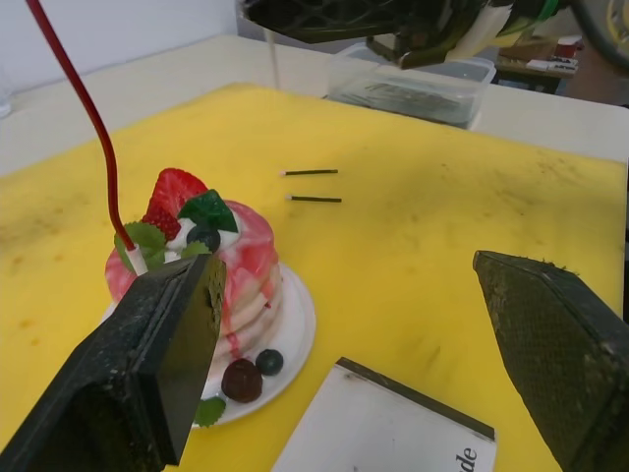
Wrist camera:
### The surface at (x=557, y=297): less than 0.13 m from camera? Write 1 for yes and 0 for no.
1

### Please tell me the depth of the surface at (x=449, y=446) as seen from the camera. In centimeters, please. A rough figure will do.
17 cm.

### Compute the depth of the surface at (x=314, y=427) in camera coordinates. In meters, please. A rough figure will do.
0.18 m.

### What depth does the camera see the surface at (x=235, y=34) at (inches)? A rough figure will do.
36 in.

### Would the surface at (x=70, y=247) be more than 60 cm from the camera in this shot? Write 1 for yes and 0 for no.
0

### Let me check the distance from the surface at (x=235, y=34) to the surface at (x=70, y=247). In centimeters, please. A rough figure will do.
78 cm.

